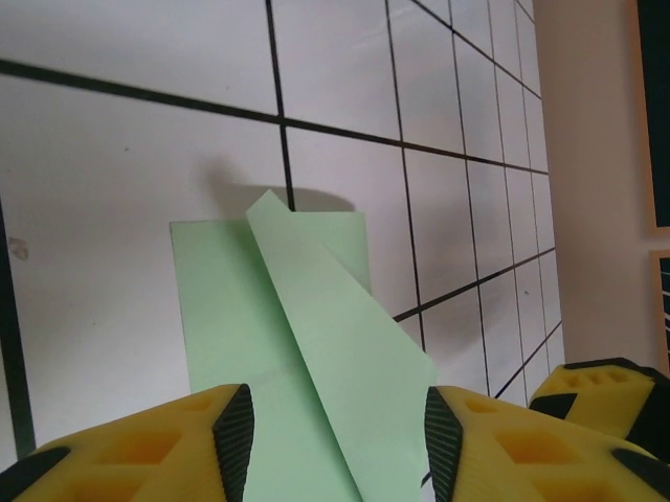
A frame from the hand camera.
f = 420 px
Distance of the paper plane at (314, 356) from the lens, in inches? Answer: I'd say 6.3 in.
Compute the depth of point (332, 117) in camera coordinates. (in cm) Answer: The camera is 19.8 cm from point (332, 117).
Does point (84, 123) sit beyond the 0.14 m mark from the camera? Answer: no
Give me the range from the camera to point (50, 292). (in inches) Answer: Point (50, 292) sits about 4.1 in away.
